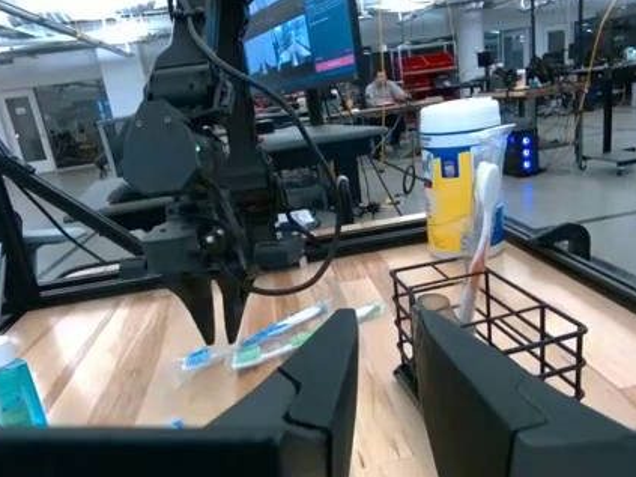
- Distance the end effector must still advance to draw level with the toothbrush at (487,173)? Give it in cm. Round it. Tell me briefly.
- About 24 cm.
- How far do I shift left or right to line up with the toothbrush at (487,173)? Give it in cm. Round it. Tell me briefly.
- My estimate is 9 cm right.
